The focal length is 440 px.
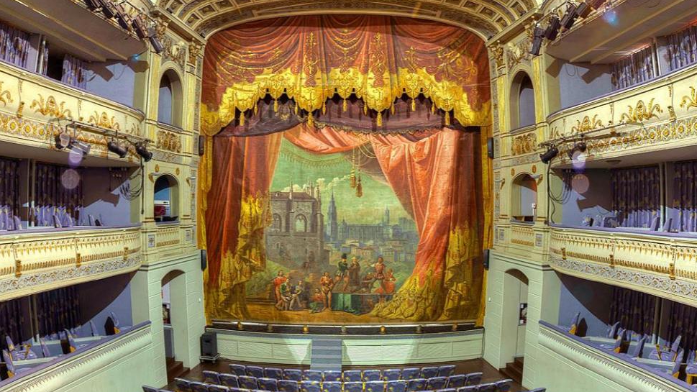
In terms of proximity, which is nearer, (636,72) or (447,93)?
(636,72)

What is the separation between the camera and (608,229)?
36.0 ft

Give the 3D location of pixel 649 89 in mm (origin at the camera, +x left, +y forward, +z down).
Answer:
(-6648, 9793, -2355)

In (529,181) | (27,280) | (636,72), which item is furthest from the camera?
(529,181)

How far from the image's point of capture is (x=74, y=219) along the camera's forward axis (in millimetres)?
12920

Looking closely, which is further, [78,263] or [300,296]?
[300,296]

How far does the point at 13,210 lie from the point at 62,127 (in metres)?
2.77

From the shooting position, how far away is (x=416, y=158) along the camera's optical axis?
16563mm

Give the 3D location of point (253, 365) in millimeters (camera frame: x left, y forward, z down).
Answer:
(3360, 15598, 6002)

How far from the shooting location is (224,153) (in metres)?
16.5

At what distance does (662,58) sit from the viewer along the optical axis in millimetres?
11518

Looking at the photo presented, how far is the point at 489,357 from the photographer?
629 inches

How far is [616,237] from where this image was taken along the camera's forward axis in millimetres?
10555

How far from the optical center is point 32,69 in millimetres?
11359

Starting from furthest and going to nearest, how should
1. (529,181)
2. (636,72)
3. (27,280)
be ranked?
(529,181) > (636,72) > (27,280)

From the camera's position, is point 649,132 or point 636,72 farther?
point 636,72

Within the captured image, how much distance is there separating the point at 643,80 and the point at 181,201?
14.5 meters

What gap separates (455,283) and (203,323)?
946 cm

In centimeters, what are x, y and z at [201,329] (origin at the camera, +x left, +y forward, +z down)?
(537, 1611, 490)

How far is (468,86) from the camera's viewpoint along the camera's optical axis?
16294mm

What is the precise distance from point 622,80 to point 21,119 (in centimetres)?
1552

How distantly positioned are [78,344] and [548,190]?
1406 centimetres

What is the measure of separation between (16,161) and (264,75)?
8214 millimetres
